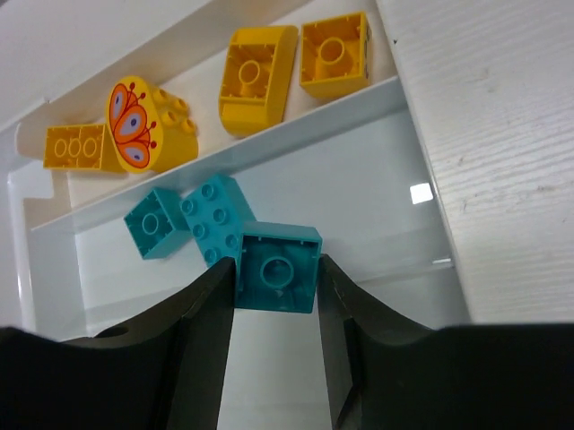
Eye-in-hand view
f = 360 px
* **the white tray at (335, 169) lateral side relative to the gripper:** Right.
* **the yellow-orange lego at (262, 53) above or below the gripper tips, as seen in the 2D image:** Above.
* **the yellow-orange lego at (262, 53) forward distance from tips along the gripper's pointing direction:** 10.6 cm.
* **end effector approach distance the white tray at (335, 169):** 6.0 cm.
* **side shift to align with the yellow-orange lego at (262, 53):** Left by 0.8 cm.
